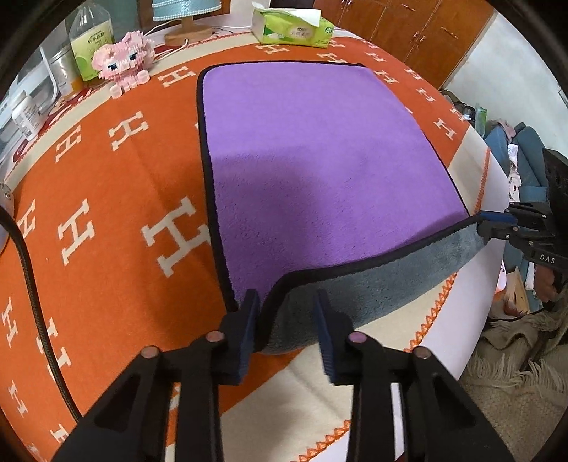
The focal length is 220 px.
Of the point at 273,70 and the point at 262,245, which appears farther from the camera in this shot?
the point at 273,70

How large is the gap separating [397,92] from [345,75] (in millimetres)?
112

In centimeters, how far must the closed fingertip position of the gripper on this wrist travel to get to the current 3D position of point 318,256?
4.1

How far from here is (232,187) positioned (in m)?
0.160

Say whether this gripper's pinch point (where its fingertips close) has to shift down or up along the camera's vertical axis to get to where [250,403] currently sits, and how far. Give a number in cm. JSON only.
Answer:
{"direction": "down", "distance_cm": 7.4}

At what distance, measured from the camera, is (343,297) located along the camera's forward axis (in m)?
0.132

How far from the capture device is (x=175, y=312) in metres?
0.128

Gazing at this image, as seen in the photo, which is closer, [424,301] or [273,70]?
[424,301]

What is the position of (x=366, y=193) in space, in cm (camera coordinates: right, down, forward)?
(7.3, -4.1, 17.9)

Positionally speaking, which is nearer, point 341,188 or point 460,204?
point 341,188

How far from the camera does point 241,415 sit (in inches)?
4.37

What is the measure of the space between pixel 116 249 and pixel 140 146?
0.337 feet

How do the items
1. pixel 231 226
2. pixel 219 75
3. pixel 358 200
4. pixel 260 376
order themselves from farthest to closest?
pixel 219 75 > pixel 358 200 > pixel 231 226 > pixel 260 376

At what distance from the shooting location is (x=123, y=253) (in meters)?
0.133

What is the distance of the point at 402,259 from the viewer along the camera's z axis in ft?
0.492

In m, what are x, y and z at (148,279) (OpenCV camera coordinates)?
(-0.094, 0.027, 0.131)

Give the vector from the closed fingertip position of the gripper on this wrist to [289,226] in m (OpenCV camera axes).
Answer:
(0.006, -0.045, 0.026)

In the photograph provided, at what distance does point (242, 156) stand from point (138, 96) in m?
0.190

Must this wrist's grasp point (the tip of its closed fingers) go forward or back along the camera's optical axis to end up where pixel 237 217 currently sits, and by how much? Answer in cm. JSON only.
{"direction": "forward", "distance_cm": 2.2}

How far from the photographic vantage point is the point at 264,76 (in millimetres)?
217

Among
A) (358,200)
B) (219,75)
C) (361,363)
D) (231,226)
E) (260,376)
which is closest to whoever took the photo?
(361,363)

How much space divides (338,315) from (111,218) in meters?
0.180

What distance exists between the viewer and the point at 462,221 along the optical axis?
0.171 meters

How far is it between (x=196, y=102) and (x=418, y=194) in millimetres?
260

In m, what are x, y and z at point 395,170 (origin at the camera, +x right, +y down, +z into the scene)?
(0.117, -0.073, 0.197)

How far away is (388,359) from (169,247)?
0.148 m

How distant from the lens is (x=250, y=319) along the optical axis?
96mm
